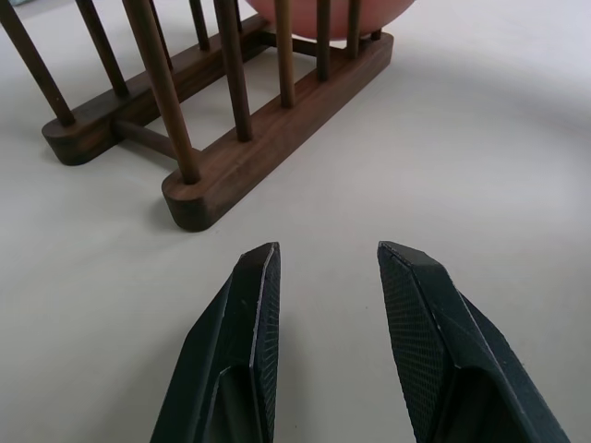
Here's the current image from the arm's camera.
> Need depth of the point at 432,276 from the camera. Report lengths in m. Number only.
0.073
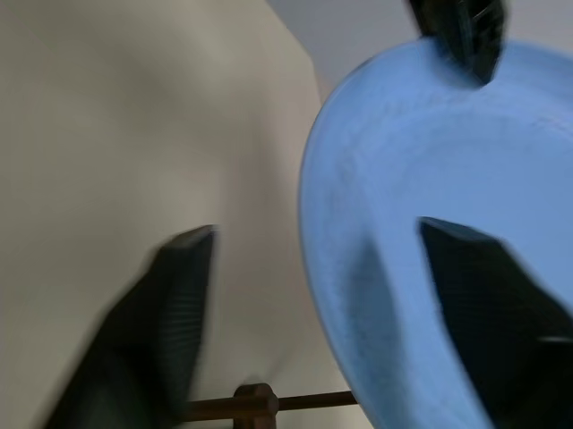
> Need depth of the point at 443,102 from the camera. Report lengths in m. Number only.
0.166
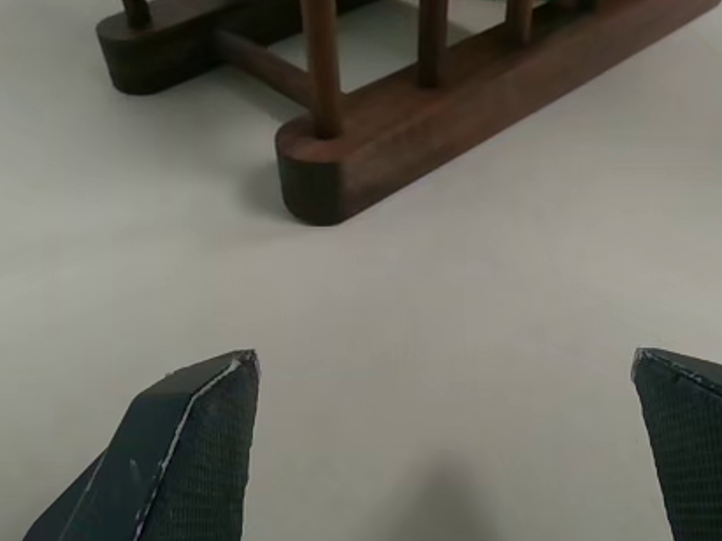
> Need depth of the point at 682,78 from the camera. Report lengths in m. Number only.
0.244
